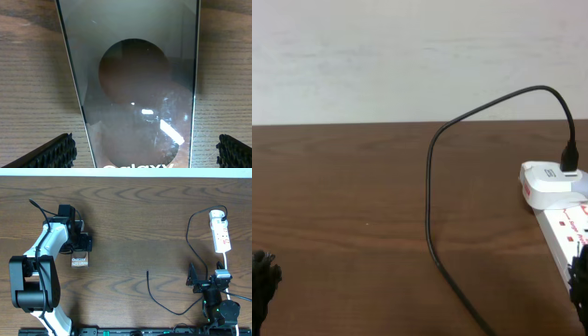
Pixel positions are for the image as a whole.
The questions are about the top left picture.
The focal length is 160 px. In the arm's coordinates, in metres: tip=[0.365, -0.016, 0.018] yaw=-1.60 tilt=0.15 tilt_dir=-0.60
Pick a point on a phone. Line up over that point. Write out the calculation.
Phone: at (138, 73)
Going straight down, the gripper lands at: (145, 121)
Offset right in the image ≈ -0.005 m
Offset up in the image ≈ 0.038 m
Image right, in the arm's axes = (cos(yaw), sin(yaw)) = (cos(-1.60), sin(-1.60)) = (-0.029, -1.000)
Image up, in the arm's axes = (-sin(yaw), cos(yaw)) = (1.000, -0.029)
Move = offset right · image right + offset up · image up = -0.005 · (-0.029, -1.000) + 0.038 · (1.000, -0.029) = (0.038, 0.004) m
Goal = tip + move = (0.365, -0.016) + (0.038, 0.004) = (0.403, -0.012) m
Length of the move = √(0.038² + 0.004²) = 0.038 m
Lined up before the move (within 0.02 m)? 0.038 ≥ 0.02, so no
